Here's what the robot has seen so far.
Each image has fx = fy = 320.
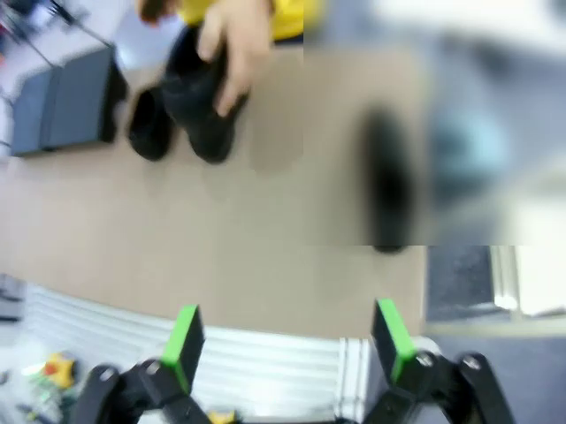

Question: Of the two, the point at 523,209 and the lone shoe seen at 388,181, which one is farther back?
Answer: That would be the point at 523,209.

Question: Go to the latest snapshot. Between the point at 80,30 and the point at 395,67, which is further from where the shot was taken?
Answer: The point at 80,30 is more distant.

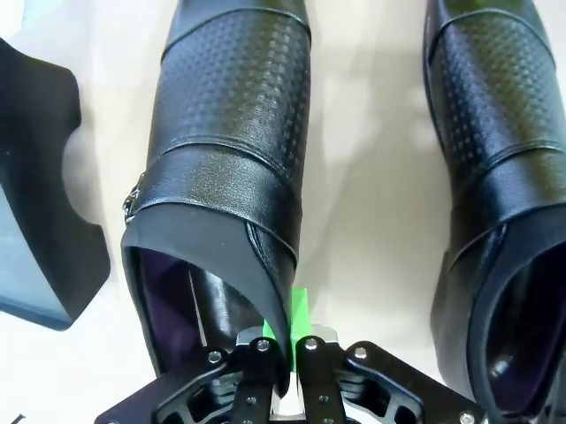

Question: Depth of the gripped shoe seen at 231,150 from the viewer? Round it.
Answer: Somewhere near 5 inches.

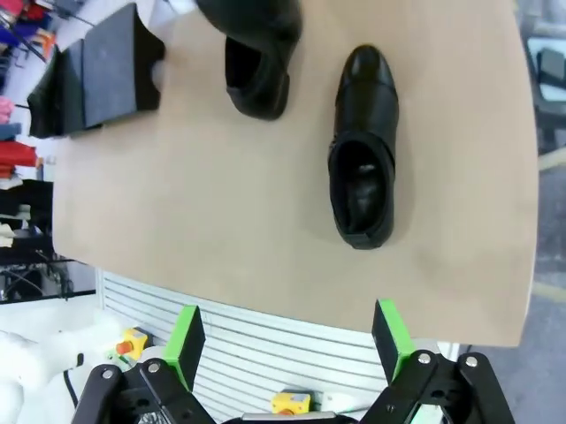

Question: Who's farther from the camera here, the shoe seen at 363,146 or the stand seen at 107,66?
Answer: The more distant is the stand.

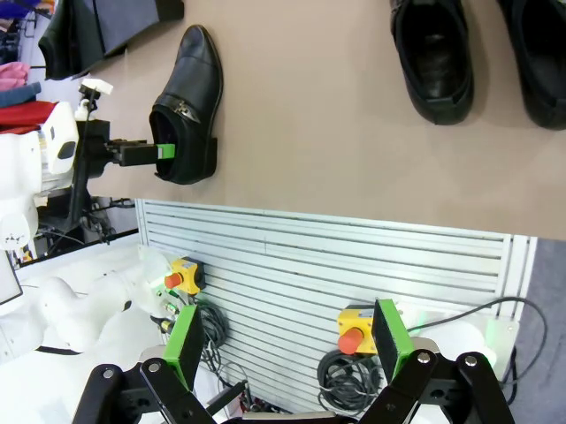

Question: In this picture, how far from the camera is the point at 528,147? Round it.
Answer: Approximately 11 inches.

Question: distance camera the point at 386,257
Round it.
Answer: 22 inches or so.

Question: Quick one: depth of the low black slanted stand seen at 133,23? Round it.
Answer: The depth is 19 inches.

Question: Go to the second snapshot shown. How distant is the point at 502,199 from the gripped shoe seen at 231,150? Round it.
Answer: Somewhere around 4 inches.

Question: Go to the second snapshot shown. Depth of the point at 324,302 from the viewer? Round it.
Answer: Looks like 8 inches.

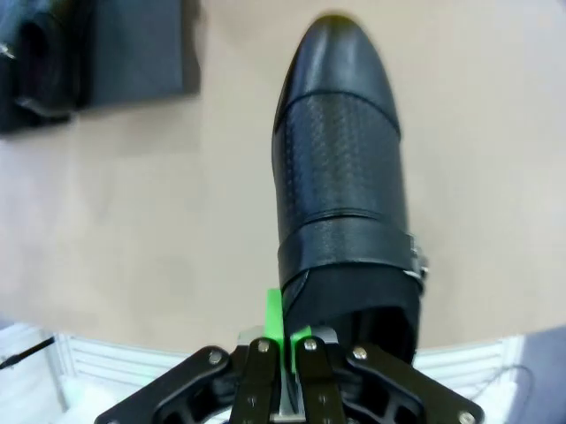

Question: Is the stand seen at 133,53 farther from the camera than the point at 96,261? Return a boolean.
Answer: False

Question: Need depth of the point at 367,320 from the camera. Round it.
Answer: Maybe 6 inches.

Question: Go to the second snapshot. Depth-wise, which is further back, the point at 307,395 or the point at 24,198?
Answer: The point at 24,198 is further.

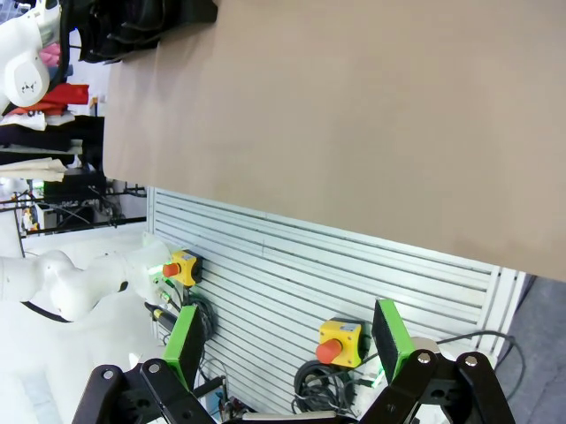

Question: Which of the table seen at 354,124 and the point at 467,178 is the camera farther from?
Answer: The table seen at 354,124.

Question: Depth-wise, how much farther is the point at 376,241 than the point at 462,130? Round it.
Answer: Roughly 9 inches farther from the camera.

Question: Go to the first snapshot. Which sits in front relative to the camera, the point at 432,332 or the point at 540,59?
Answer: The point at 432,332 is in front.

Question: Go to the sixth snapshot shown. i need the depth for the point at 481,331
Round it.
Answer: It's 18 inches away.

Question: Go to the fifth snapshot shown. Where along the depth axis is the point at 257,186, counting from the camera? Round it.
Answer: Its depth is about 16 inches.

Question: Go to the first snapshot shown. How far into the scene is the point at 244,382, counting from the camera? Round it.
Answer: The depth is 25 inches.

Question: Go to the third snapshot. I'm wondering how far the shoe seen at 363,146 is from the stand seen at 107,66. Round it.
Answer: I get 23 inches.

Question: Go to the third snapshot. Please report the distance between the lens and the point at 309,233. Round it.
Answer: Maybe 18 inches.

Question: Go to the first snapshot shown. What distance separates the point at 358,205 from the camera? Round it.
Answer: Looks like 21 inches.

